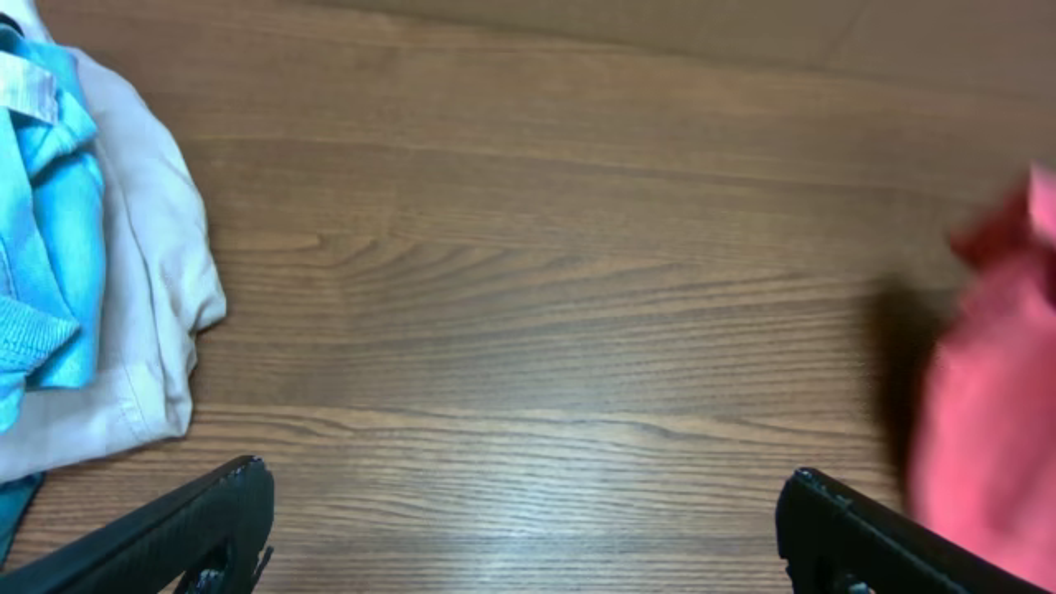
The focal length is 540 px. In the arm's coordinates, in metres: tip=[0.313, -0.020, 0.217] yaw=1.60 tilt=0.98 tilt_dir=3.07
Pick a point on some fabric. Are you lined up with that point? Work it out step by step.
Fabric: pixel (984, 446)
Going straight down, the gripper lands at: (461, 564)
Offset right in the image ≈ 0.329 m
Offset up in the image ≈ 0.072 m
Image right, in the arm's axes = (cos(yaw), sin(yaw)) = (cos(1.60), sin(1.60)) = (-0.029, 1.000)
Image up, in the arm's axes = (-sin(yaw), cos(yaw)) = (-1.000, -0.029)
Move = offset right · image right + offset up · image up = 0.329 · (-0.029, 1.000) + 0.072 · (-1.000, -0.029) = (-0.082, 0.327) m
Goal = tip + move = (0.313, -0.020) + (-0.082, 0.327) = (0.231, 0.307) m
Length of the move = √((-0.082)² + 0.327²) = 0.337 m
Lined up (within 0.02 m)? 0.337 ≥ 0.02, so no
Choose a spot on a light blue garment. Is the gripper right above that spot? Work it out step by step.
Light blue garment: pixel (53, 258)
Going straight down, the gripper lands at: (461, 564)
Offset right in the image ≈ -0.193 m
Offset up in the image ≈ 0.113 m
Image right, in the arm's axes = (cos(yaw), sin(yaw)) = (cos(1.60), sin(1.60)) = (-0.029, 1.000)
Image up, in the arm's axes = (-sin(yaw), cos(yaw)) = (-1.000, -0.029)
Move = offset right · image right + offset up · image up = -0.193 · (-0.029, 1.000) + 0.113 · (-1.000, -0.029) = (-0.107, -0.196) m
Goal = tip + move = (0.313, -0.020) + (-0.107, -0.196) = (0.206, -0.216) m
Length of the move = √((-0.107)² + (-0.196)²) = 0.223 m
Lined up (within 0.02 m)? 0.223 ≥ 0.02, so no
